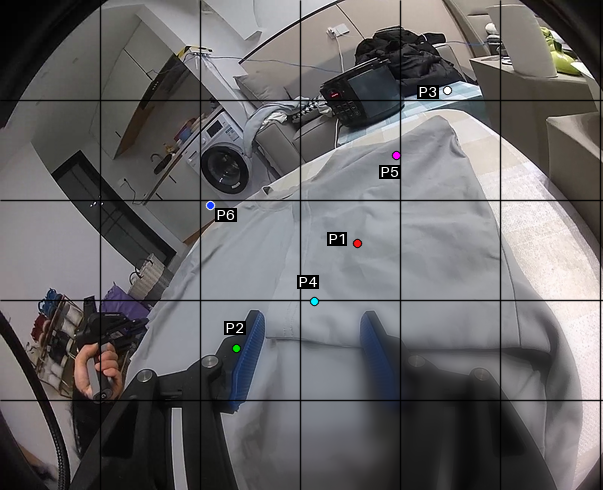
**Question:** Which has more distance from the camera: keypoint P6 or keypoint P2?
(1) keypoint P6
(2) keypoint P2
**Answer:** (1)

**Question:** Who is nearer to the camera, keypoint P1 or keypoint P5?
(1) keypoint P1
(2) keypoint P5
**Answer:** (1)

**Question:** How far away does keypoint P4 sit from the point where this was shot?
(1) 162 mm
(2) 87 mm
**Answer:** (1)

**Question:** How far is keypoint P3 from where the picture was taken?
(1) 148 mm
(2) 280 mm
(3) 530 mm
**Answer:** (3)

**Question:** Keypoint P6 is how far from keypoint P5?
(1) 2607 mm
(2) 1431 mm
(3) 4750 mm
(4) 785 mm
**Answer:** (1)

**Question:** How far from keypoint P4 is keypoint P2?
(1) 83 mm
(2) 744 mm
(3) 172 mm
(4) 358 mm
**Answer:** (1)

